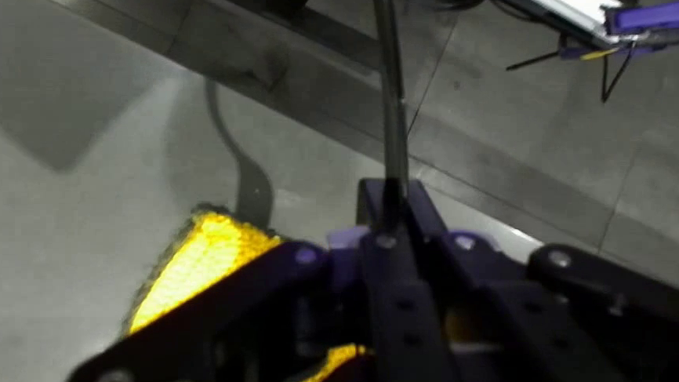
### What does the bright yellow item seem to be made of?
It seems to be made of a fuzzy, textured fabric.

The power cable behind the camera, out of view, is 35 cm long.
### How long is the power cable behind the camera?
35 cm long

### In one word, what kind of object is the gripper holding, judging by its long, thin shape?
Rod

### For this image, determine the depth of pixel (639, 260).
~63.9 inches.

### In terms of depth, which comes first from the camera: the spot at (393, 89) or the cloth at (196, 266)?
The spot at (393, 89).

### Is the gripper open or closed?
The gripper looks closed, with its jaws brought together.

